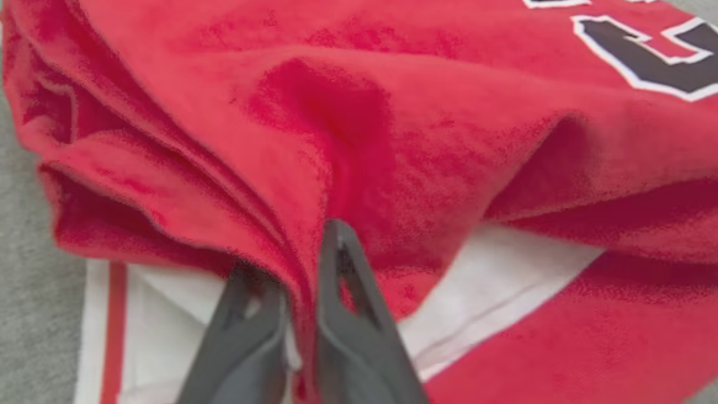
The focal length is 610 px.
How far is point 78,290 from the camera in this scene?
125 mm

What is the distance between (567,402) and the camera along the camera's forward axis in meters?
0.14

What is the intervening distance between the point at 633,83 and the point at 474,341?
0.252 ft

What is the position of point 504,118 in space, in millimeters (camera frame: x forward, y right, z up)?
(114, 27, 15)

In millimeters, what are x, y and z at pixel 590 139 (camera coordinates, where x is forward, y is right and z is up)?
(121, 45, 12)

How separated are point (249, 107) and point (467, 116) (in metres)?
0.04

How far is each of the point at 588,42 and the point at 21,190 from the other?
0.493 feet

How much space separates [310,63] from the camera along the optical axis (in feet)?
0.38

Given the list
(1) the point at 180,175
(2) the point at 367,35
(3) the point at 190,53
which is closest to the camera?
(1) the point at 180,175

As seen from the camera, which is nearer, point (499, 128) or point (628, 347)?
point (499, 128)

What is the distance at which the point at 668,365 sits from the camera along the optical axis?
153mm

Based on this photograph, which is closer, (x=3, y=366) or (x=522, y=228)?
(x=3, y=366)

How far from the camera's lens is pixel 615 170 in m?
0.13

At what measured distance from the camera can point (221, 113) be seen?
111 mm

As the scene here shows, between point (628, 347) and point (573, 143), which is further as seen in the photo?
point (628, 347)

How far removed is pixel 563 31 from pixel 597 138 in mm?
57

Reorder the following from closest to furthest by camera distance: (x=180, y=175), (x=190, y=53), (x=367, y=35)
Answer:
(x=180, y=175), (x=190, y=53), (x=367, y=35)

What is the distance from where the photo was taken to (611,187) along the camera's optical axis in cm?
13.1

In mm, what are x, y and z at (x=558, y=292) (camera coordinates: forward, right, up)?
(154, 49, -23)

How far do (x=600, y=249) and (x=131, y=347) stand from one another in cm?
12.1

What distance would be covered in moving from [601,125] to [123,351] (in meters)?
0.10

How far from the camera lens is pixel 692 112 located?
13.2 cm

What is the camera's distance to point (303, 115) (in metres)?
0.12
